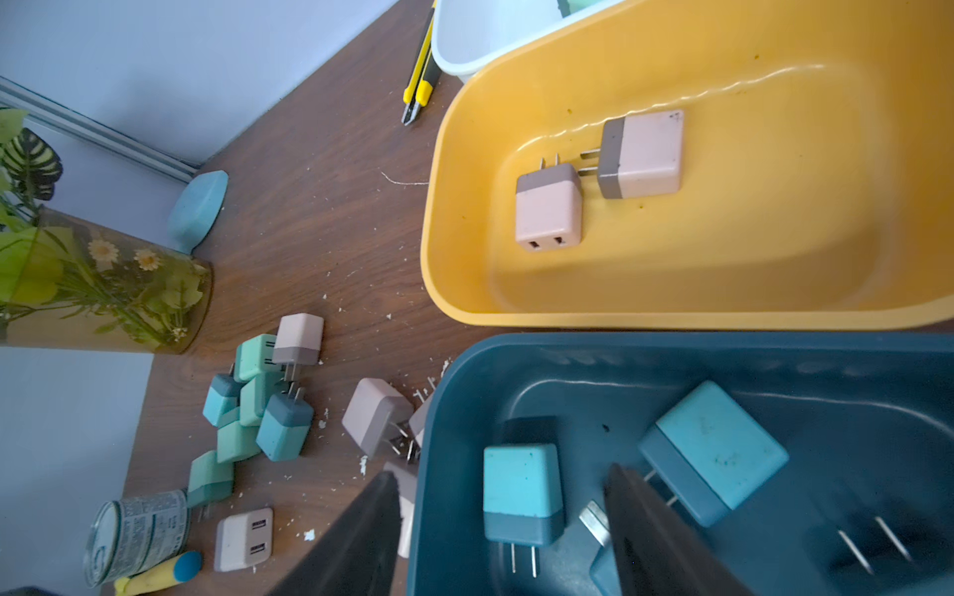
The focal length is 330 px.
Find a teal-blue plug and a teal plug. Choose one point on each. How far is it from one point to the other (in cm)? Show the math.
Teal-blue plug: at (521, 468), depth ≈ 18.9 cm
Teal plug: at (286, 423), depth ≈ 31.2 cm
Offset in the image plane ≈ 21.0 cm
Depth offset = 31.2 - 18.9 = 12.3 cm
Straight-line distance = √(offset in the image plane² + depth offset²) = √(21.0² + 12.3²) = 24.3 cm
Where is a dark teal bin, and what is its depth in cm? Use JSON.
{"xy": [849, 396], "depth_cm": 14.9}
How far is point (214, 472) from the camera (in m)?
0.36
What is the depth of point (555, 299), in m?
0.23
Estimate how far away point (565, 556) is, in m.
0.19
